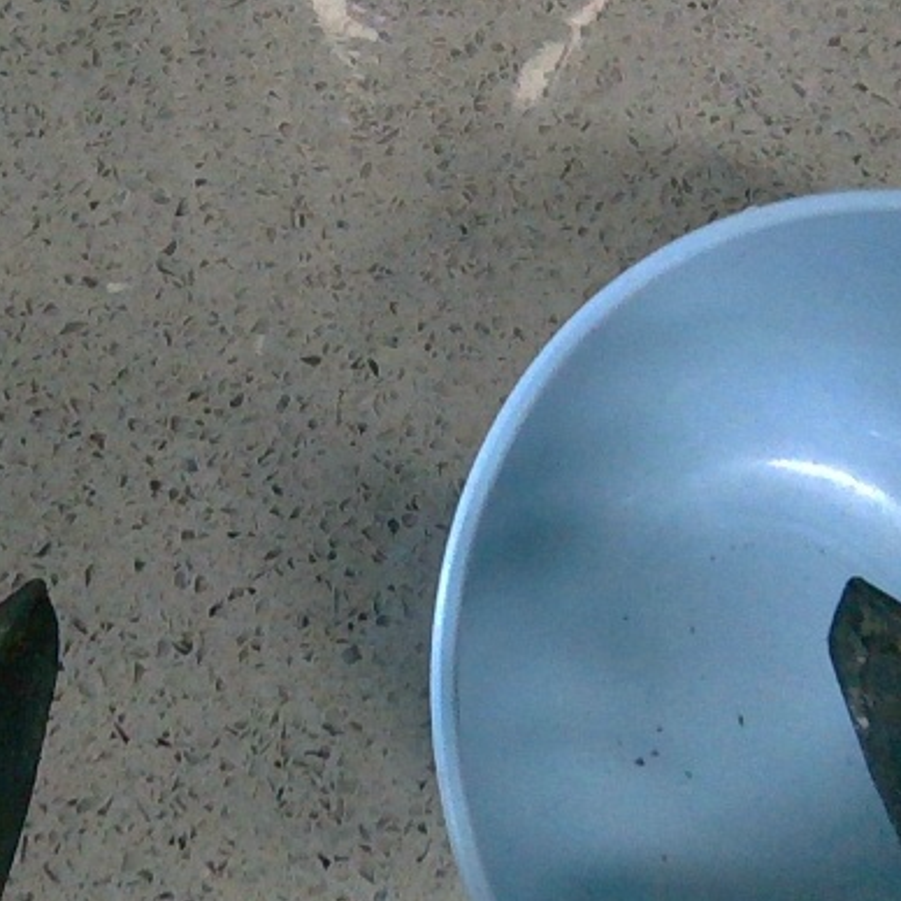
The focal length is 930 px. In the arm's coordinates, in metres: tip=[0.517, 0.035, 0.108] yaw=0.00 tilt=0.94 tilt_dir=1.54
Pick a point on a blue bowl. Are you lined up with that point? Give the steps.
Blue bowl: at (837, 386)
Spot straight below the gripper: (423, 620)
Offset right in the picture ≈ 0.079 m
Offset up in the picture ≈ 0.050 m
Picture right, in the arm's axes = (cos(yaw), sin(yaw)) = (cos(0.00), sin(0.00)) = (1.000, 0.000)
Picture up, in the arm's axes = (-sin(yaw), cos(yaw)) = (0.000, 1.000)
Move = offset right * picture right + offset up * picture up = 0.079 * (1.000, 0.000) + 0.050 * (0.000, 1.000) = (0.079, 0.050) m
Target = tip + move = (0.517, 0.035) + (0.079, 0.050) = (0.596, 0.085) m
Length of the move = sqrt(0.079^2 + 0.050^2) = 0.093 m
Lined up (within 0.02 m)? 0.093 >= 0.02, so no
